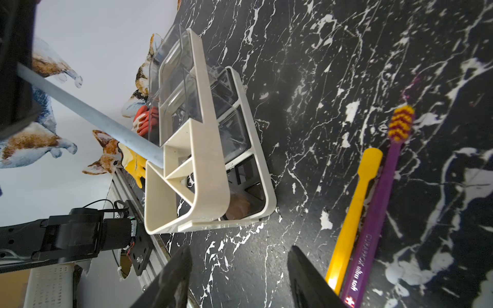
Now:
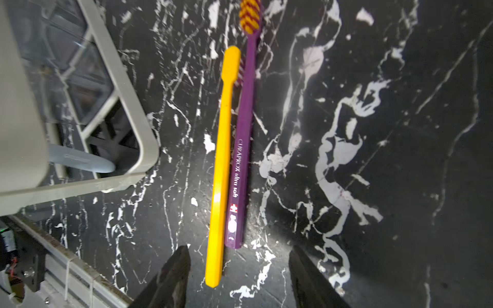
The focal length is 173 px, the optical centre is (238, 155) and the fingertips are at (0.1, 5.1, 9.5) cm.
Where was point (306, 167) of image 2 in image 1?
[458, 297]
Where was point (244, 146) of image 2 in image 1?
[372, 242]
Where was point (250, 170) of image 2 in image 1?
[373, 266]
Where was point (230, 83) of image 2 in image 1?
[367, 180]
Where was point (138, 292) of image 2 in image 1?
out of view
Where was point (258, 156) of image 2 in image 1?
[386, 256]
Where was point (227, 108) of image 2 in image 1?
[361, 202]
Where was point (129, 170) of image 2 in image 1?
[250, 216]
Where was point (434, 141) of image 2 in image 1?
out of view
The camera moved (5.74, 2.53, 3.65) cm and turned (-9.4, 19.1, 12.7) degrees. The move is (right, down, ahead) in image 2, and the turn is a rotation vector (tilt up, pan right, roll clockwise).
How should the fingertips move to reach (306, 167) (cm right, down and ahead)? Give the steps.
Match in image 1: (458, 297)
Lens distortion: small
Without the rotation = (458, 297) rotated by (9.4, -19.1, -12.7) degrees = (353, 197)
Shift in x = 353 - 306 = 47 px
Pixels from centre = 353 - 238 = 115 px
Depth = (focal length · move right - pixels from centre · move ahead) / shift = (173 · 5.74 - 115 · 3.65) / 47 = (993.02 - 419.75) / 47 = 573.27 / 47 = 12.2 cm
Right of the camera = (x - centre x) · depth / focal length = (306 - 238) · 12.2 / 173 = 4.8 cm
Down from the camera = (y - centre y) · depth / focal length = (167 - 155) · 12.2 / 173 = 0.8 cm
Offset = (right, down, depth) - fingertips = (4.8, 0.8, 12.2) - (0.1, 5.1, 9.5) = (4.7, -4.3, 2.7) cm
Between the fingers? no
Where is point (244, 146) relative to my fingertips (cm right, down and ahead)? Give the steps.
Match in image 1: (372, 242)
Lens distortion: small
Without the rotation = (372, 242) rotated by (9.4, -19.1, -12.7) degrees = (302, 179)
Shift in x = 302 - 244 = 58 px
Pixels from centre = 302 - 238 = 64 px
Depth = (focal length · move right - pixels from centre · move ahead) / shift = (173 · 5.74 - 64 · 3.65) / 58 = (993.02 - 233.6) / 58 = 759.42 / 58 = 13.1 cm
Right of the camera = (x - centre x) · depth / focal length = (244 - 238) · 13.1 / 173 = 0.5 cm
Down from the camera = (y - centre y) · depth / focal length = (146 - 155) · 13.1 / 173 = -0.7 cm
Offset = (right, down, depth) - fingertips = (0.5, -0.7, 13.1) - (0.1, 5.1, 9.5) = (0.4, -5.8, 3.6) cm
Between the fingers? no
